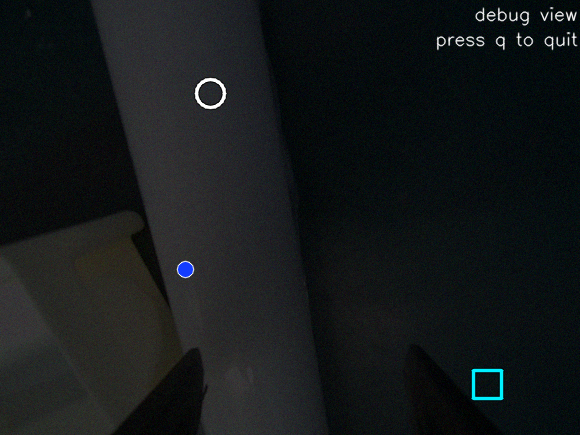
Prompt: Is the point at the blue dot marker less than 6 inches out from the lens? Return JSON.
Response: {"value": true}

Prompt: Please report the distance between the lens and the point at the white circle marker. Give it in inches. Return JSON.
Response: {"value_in": 3.7}

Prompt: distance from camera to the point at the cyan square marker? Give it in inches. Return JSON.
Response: {"value_in": 5.7}

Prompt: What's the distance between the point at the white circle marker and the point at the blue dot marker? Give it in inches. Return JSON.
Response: {"value_in": 2.4}

